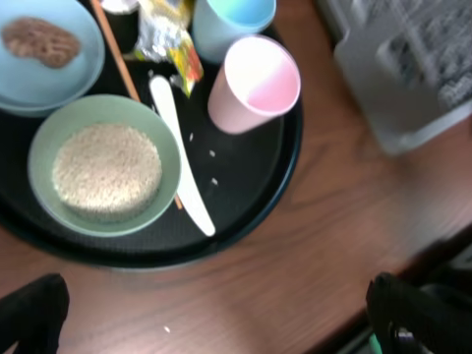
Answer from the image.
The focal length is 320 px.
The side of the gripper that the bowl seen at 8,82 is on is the left.
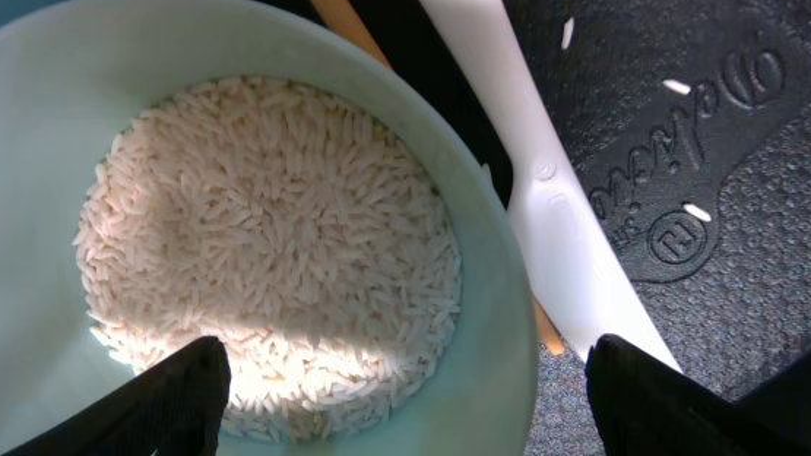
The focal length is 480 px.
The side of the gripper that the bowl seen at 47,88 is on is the left.
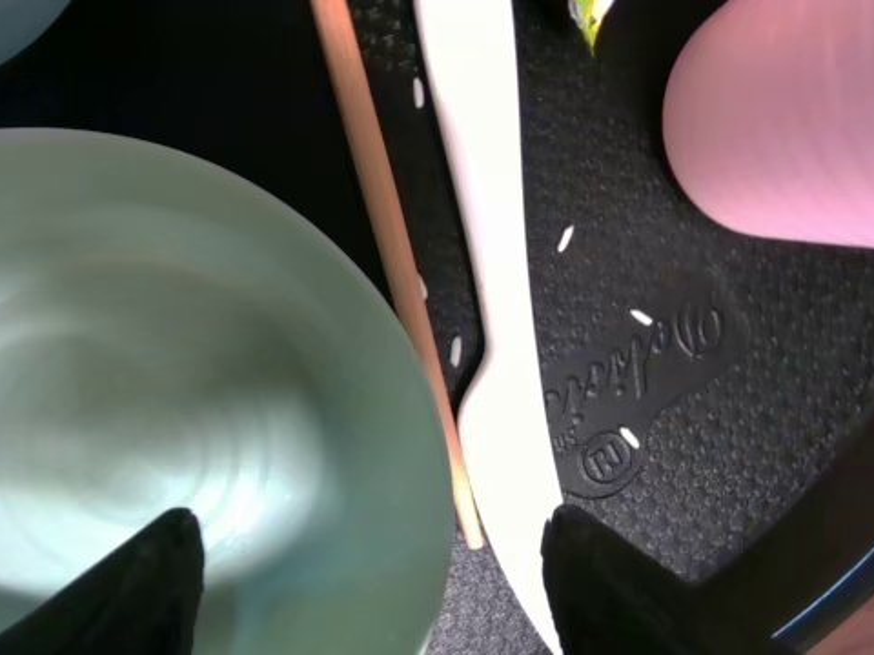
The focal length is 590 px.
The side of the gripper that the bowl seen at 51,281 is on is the left.
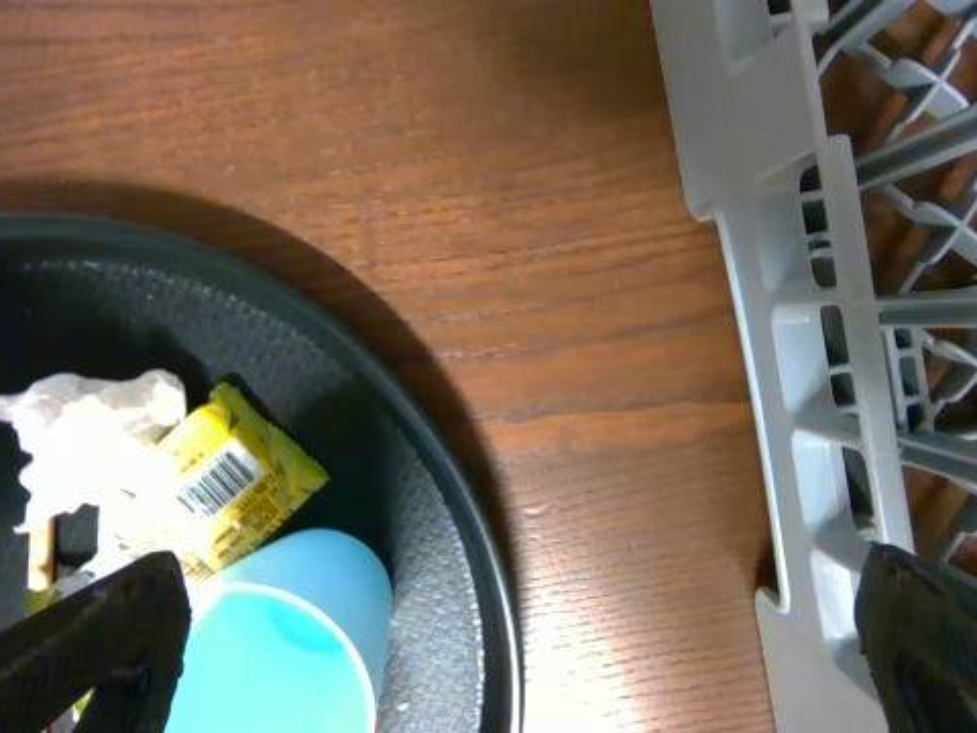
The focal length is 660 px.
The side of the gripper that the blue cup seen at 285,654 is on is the left.
